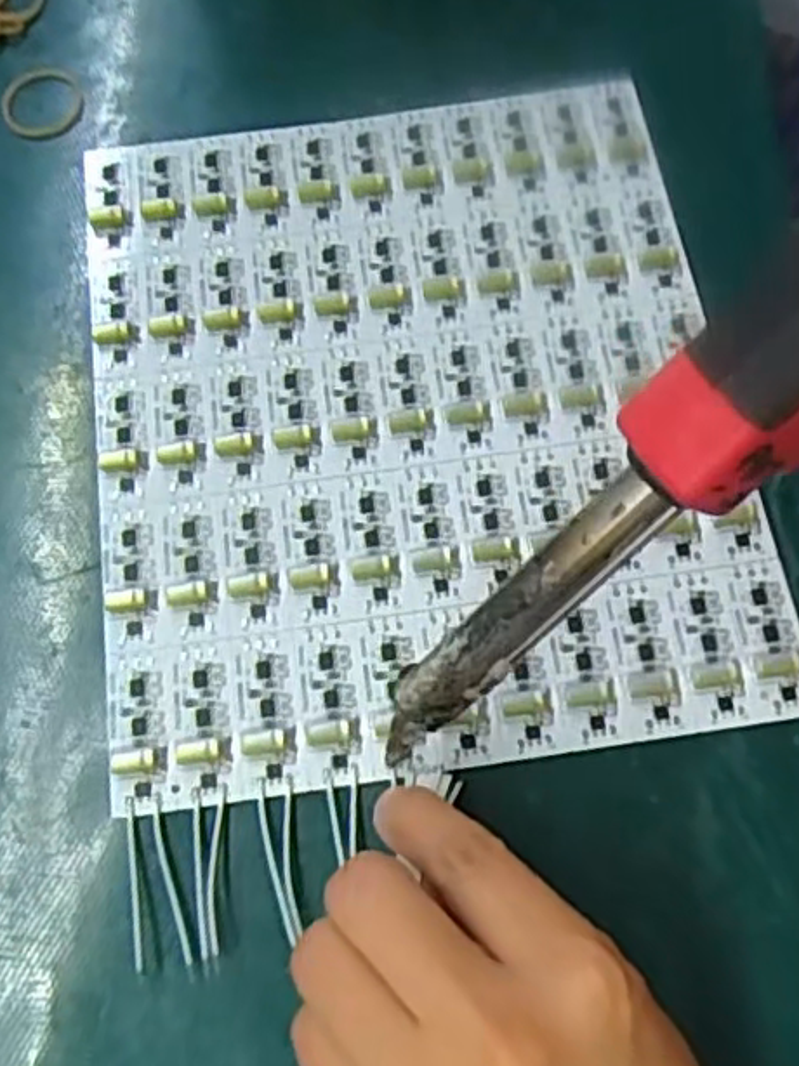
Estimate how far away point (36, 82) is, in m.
0.37
